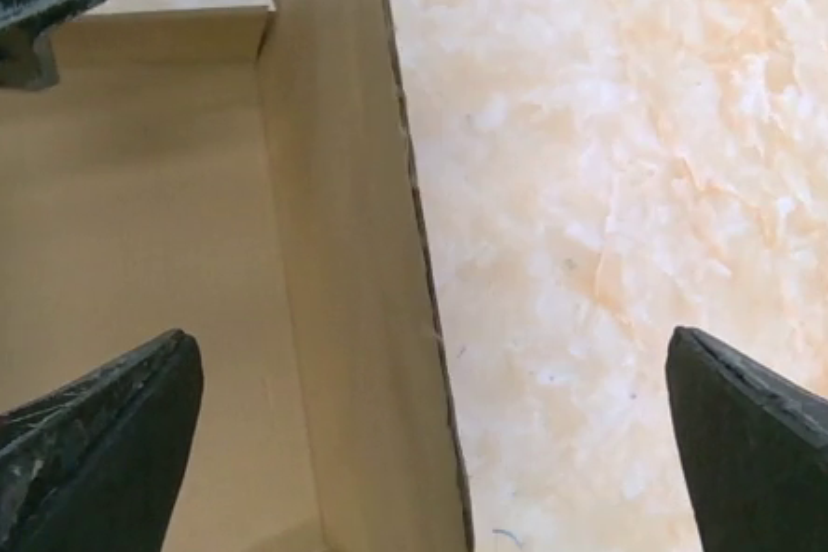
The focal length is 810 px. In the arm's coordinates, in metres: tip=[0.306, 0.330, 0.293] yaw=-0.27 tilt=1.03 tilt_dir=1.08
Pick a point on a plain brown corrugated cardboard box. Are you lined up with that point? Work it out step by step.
Plain brown corrugated cardboard box: at (183, 193)
Where the gripper would land if lowered vertically: (247, 340)
Offset right in the picture: about -0.033 m
Offset up in the picture: about 0.072 m
Picture right, in the arm's axes = (cos(yaw), sin(yaw)) = (cos(-0.27), sin(-0.27)) = (0.964, -0.267)
Picture up, in the arm's axes = (-sin(yaw), cos(yaw)) = (0.267, 0.964)
Move = offset right * picture right + offset up * picture up = -0.033 * (0.964, -0.267) + 0.072 * (0.267, 0.964) = (-0.013, 0.078) m
Target = tip + move = (0.306, 0.330) + (-0.013, 0.078) = (0.293, 0.408) m
Distance to move = sqrt((-0.013)^2 + 0.078^2) = 0.079 m
Lined up (within 0.02 m)? 0.079 >= 0.02, so no
